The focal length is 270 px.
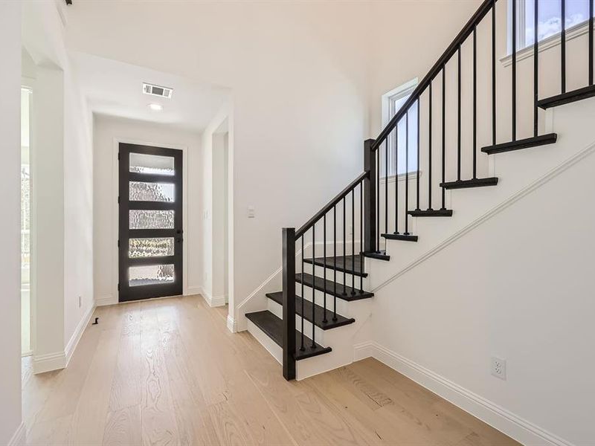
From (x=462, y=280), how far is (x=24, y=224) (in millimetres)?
4564

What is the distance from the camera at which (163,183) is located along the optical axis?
13.6ft

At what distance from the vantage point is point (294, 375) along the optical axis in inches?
81.8

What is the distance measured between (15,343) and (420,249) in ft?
8.03

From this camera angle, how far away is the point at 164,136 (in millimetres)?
4128

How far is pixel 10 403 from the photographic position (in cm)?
122

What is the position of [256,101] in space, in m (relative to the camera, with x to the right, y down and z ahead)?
(-0.47, -1.35, 3.02)

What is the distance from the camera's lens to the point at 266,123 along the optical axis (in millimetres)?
3083

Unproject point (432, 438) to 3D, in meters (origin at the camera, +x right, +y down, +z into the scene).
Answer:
(0.74, 1.19, 1.55)

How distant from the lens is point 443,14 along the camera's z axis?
2.95 metres

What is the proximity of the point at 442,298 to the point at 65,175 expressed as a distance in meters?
3.10

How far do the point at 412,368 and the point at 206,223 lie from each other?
3.23m

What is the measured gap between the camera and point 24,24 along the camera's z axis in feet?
5.53

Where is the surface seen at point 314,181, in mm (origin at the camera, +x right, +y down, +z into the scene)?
(195, -524, 3416)

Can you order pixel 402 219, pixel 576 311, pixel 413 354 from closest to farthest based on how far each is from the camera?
pixel 576 311 → pixel 413 354 → pixel 402 219

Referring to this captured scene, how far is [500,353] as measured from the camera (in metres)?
1.66

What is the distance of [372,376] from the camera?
215cm

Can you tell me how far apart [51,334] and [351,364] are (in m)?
2.46

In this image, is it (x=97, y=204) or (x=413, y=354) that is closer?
(x=413, y=354)

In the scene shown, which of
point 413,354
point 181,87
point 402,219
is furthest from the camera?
point 402,219

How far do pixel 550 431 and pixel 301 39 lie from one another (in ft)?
13.0

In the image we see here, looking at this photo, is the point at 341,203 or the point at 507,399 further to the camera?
the point at 341,203
